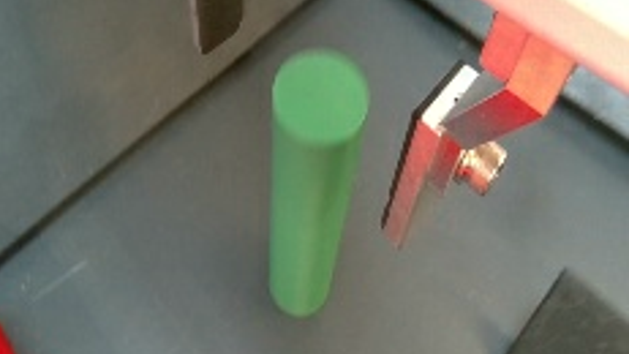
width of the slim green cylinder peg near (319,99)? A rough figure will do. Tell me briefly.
The physical width of the slim green cylinder peg near (319,99) comes out to 3 cm.
